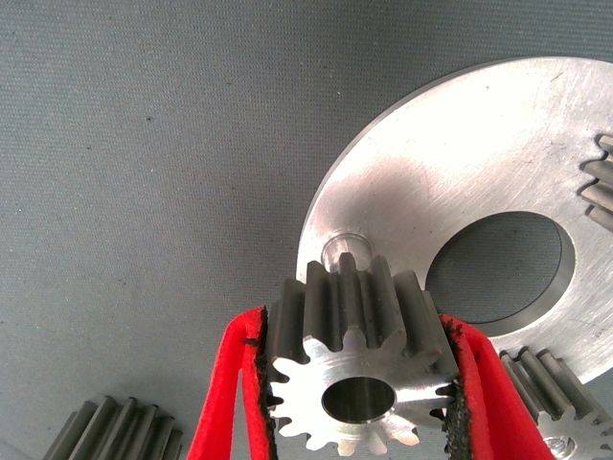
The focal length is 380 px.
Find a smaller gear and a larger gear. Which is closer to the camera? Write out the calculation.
Smaller gear: pixel (576, 426), depth ~ 12.2 cm
Larger gear: pixel (362, 371), depth ~ 7.5 cm
Depths: 7.5 < 12.2
Answer: larger gear
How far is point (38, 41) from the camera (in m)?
0.096
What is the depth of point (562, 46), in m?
0.102
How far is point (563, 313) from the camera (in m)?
0.134
